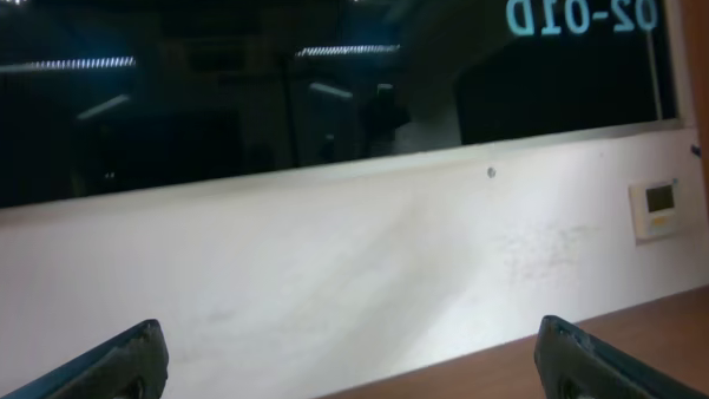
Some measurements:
Question: Work out how far the surface at (174, 73) is from the camera's viewpoint.
Answer: 63.3 cm

Question: how far away is the surface at (408, 320) from the camera in this shot
Answer: 68.7 cm

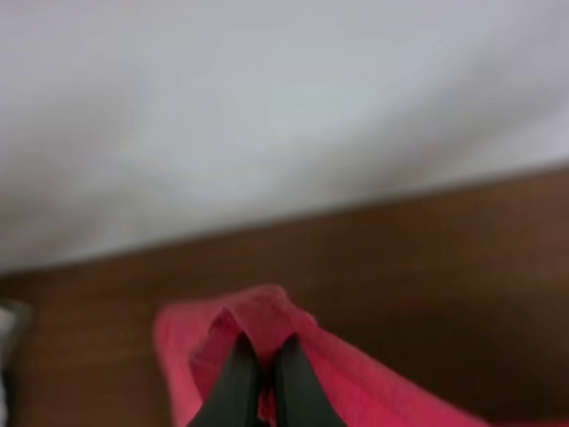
Question: Work out how far the surface at (370, 276) is from the camera's viewpoint.
Answer: 46.0 cm

Question: how far away is the surface at (51, 102) from the camera in this shot
Answer: 31.1 cm

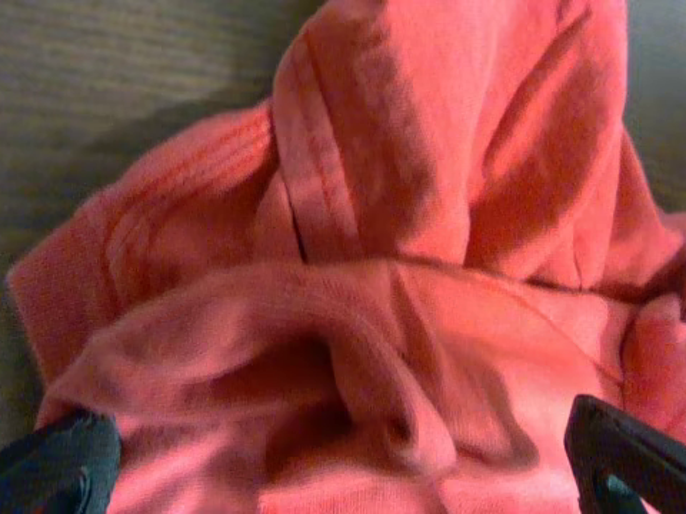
Question: Work out how far the surface at (230, 34) is from the camera's viewpoint.
Answer: 12.6 cm

Question: how far away is the surface at (269, 197) from the camera in this shot
Answer: 11.5 cm

